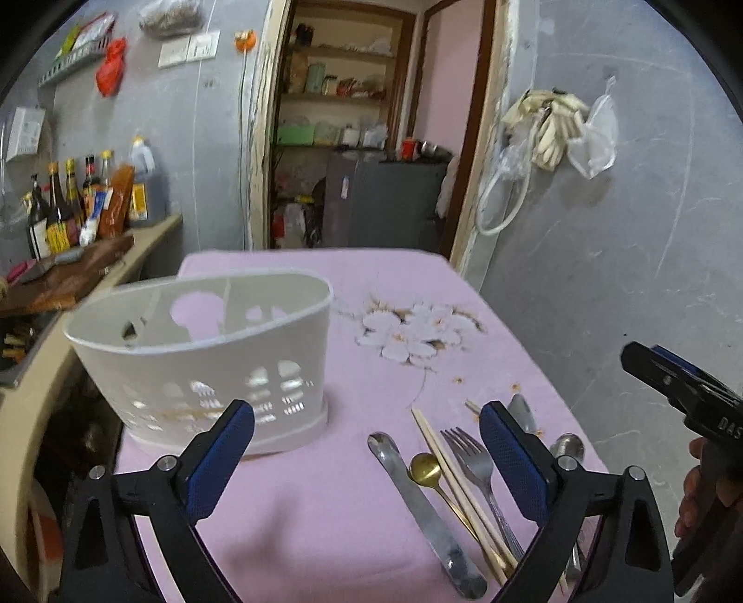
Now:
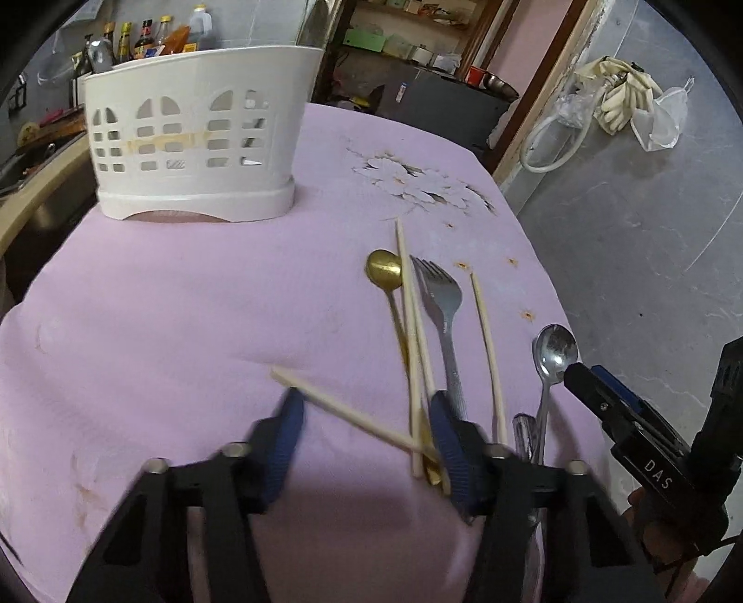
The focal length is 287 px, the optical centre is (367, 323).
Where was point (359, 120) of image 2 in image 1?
[333, 263]
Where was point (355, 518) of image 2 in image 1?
out of view
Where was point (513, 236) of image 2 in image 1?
[507, 350]
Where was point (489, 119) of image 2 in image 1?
[432, 189]
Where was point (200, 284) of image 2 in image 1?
[297, 527]
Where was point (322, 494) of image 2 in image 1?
out of view
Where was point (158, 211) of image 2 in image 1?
hidden
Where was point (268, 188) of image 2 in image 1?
[310, 420]
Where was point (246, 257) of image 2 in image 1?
[321, 490]
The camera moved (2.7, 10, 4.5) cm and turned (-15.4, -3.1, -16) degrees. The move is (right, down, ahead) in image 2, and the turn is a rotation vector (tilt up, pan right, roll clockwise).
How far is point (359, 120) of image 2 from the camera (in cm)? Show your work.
In image 1: (333, 263)
Lens distortion: too large to triangulate
Depth by eye: about 38.3 cm
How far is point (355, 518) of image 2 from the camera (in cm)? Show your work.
In image 1: out of view, so can't triangulate
Depth by eye: about 10.0 cm
